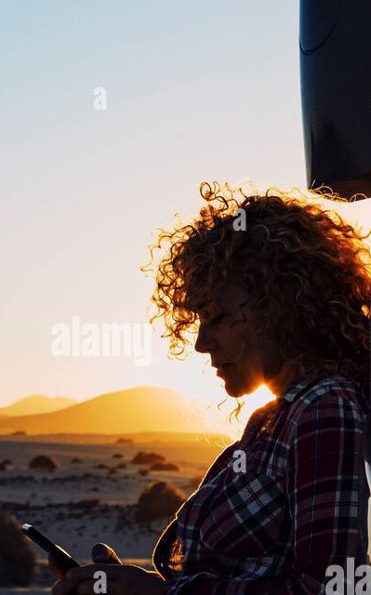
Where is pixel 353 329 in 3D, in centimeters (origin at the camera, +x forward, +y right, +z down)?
(268, 32, 6)

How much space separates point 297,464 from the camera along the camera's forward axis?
237cm

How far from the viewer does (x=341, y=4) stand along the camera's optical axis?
287 cm

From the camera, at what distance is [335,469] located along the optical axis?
237 centimetres

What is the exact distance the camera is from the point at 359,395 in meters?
2.56

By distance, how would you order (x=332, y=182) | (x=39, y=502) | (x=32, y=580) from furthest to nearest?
(x=39, y=502)
(x=32, y=580)
(x=332, y=182)

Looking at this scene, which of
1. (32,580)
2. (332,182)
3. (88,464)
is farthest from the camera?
(88,464)

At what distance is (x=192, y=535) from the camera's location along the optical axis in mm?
2504

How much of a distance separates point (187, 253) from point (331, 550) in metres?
0.69

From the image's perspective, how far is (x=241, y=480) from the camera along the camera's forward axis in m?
2.47

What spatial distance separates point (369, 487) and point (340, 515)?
0.22ft

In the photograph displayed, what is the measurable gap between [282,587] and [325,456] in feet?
0.80

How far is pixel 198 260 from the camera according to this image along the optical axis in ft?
8.74

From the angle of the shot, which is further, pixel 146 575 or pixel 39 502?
pixel 39 502

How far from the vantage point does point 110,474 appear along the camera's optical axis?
50.0m

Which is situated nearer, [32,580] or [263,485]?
[263,485]

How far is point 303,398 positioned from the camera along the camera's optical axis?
2.47 meters

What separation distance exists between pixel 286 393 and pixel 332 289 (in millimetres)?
277

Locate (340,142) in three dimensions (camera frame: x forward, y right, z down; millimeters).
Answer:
(2887, 319, -318)

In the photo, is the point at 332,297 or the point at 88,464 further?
the point at 88,464

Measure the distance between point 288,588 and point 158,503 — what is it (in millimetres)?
26343

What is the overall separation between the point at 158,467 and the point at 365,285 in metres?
54.4

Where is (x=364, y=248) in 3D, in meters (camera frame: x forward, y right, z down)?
(2.83, 0.36, -0.10)
